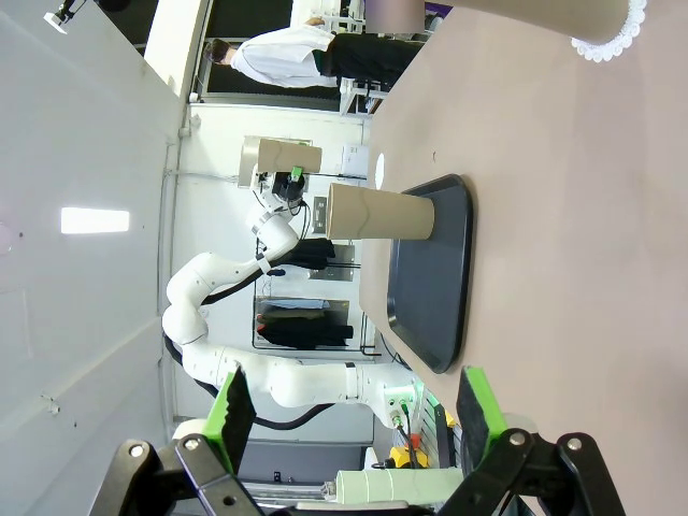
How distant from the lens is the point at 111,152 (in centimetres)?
265.7

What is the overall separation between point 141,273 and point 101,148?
134.3 cm

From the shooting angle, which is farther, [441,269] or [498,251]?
[441,269]

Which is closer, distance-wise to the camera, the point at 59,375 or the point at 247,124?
the point at 59,375

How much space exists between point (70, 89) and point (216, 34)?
252.6cm

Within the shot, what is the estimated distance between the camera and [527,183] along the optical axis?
13.26 inches

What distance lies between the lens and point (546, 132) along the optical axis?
302mm

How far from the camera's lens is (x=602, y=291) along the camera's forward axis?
0.233 metres

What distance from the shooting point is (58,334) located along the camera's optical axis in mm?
2096

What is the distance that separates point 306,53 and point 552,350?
7.525 feet

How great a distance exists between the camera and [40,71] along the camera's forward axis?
5.189 feet

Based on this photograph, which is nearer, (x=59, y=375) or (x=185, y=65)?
(x=59, y=375)

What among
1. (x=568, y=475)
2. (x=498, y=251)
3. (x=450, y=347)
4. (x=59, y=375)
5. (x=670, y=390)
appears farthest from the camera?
(x=59, y=375)

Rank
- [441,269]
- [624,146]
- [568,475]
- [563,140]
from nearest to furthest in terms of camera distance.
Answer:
[568,475] < [624,146] < [563,140] < [441,269]

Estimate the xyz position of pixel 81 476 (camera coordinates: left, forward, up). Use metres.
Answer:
(2.020, 2.133, -1.567)

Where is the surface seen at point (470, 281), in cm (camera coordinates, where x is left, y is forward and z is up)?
(-14.5, 45.5, -1.5)

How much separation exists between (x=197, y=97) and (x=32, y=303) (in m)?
3.203

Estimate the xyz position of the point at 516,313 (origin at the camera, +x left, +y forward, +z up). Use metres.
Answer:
(-0.159, 0.347, -0.043)

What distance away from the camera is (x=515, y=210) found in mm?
356

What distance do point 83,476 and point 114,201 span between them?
2.236 metres

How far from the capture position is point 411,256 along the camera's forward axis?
67.4 cm

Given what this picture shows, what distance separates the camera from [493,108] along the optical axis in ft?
1.303

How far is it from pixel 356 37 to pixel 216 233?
280.0 centimetres
